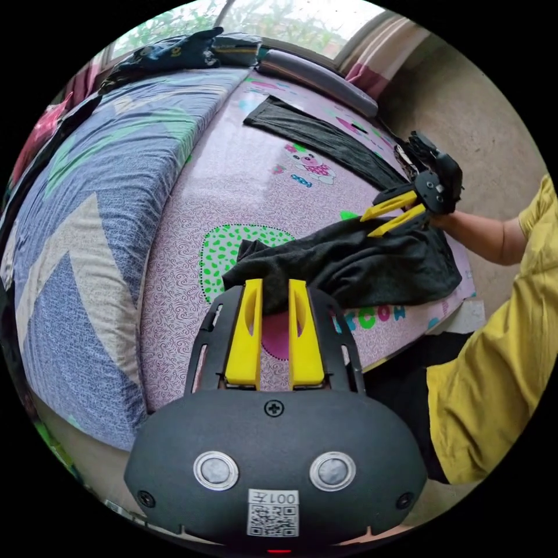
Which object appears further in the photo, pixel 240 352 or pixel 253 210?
pixel 253 210

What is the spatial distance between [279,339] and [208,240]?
0.452 feet

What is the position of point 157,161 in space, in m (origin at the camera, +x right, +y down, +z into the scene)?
(-0.140, -0.138, 0.121)

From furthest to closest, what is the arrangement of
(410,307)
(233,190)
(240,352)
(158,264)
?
(410,307), (233,190), (158,264), (240,352)

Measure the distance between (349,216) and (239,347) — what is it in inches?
11.78

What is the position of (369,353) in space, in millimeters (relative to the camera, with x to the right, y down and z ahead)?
(138, 109, 220)

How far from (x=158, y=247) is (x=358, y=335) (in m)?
0.285

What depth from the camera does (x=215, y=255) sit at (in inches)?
6.81

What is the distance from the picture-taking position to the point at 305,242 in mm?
216

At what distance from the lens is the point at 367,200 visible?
12.81 inches

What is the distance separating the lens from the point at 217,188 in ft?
0.639

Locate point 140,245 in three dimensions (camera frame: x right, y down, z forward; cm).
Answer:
(-12.8, -3.4, 11.3)

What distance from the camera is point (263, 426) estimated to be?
41 mm

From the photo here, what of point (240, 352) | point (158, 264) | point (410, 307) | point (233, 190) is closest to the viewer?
point (240, 352)

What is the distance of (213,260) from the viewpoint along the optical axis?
0.171 m

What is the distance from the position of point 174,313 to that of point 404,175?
1032 mm

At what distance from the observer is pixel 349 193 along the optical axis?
11.94 inches

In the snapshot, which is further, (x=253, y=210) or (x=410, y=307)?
(x=410, y=307)

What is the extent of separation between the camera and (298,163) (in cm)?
27.2

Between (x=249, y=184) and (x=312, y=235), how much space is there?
12.1 cm

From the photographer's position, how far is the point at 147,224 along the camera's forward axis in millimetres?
119

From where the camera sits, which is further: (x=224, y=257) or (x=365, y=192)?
(x=365, y=192)

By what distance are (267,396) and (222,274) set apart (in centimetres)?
14.3
